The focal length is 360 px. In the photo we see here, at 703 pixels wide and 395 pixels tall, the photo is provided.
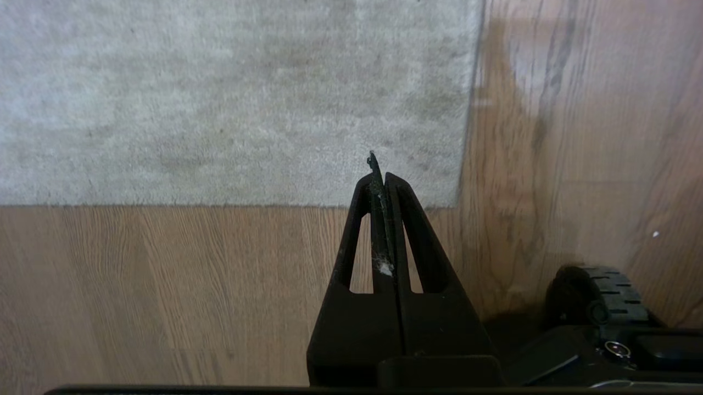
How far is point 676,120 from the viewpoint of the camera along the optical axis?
483 millimetres

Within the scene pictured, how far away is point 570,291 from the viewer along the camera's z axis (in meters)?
0.504

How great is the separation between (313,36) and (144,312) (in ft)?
1.797

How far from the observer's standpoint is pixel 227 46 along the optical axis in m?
0.459

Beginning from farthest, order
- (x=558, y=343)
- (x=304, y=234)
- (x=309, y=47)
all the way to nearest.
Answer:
(x=304, y=234) > (x=309, y=47) > (x=558, y=343)

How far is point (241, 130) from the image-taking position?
495mm

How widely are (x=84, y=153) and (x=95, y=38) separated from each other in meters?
0.165

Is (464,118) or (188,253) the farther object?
(188,253)

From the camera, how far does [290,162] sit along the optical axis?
0.507 metres

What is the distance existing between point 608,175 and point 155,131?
2.146ft

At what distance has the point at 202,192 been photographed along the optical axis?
530mm

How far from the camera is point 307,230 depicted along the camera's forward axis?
555 millimetres

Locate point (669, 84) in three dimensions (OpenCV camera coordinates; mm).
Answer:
(422, -160, 467)

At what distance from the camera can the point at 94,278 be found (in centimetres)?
61.2

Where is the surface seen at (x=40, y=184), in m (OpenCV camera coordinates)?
(-0.481, -0.032, 0.545)

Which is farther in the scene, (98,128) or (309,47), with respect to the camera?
(98,128)

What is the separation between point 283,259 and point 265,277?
0.155ft

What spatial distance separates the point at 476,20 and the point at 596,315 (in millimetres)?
404

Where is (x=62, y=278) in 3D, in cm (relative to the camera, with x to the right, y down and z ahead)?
(-50.5, 12.8, 61.7)

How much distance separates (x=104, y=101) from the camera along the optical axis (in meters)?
0.491

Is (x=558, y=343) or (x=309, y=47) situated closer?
(x=558, y=343)

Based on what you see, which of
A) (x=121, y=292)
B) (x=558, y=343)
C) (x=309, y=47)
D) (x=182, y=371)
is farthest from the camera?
(x=182, y=371)

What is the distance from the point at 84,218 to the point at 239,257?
25.8 cm
